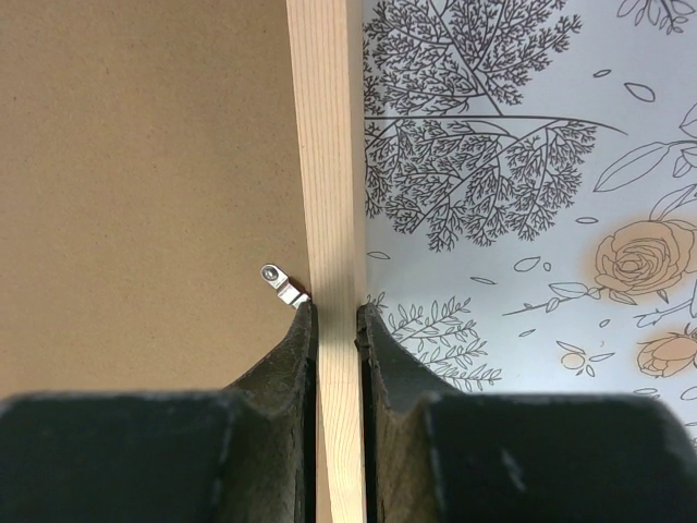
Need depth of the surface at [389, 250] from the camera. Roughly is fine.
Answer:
Relative to the camera, the surface at [389, 250] sits at a depth of 15 centimeters.
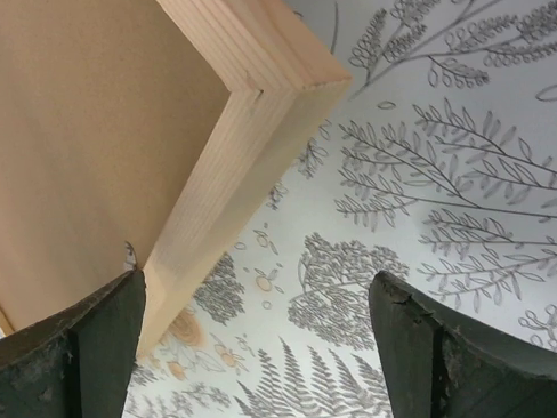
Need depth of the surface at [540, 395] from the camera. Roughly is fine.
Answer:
Relative to the camera, the surface at [540, 395] sits at a depth of 6 centimeters.
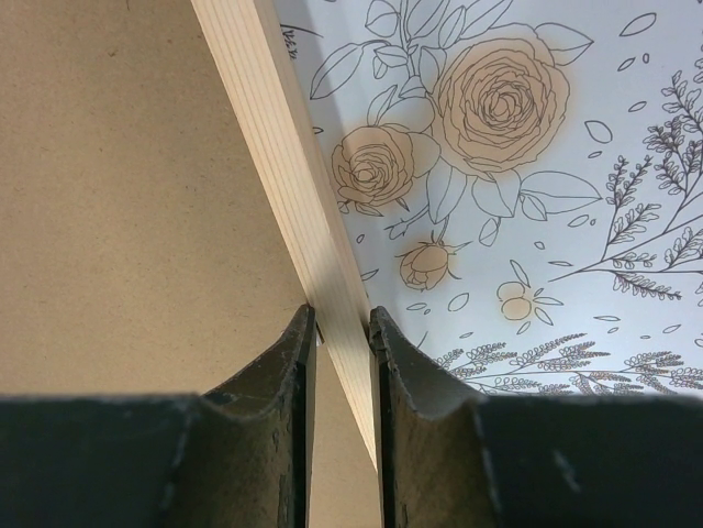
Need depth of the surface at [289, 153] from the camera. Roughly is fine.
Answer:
Relative to the camera, the surface at [289, 153] sits at a depth of 13 centimeters.
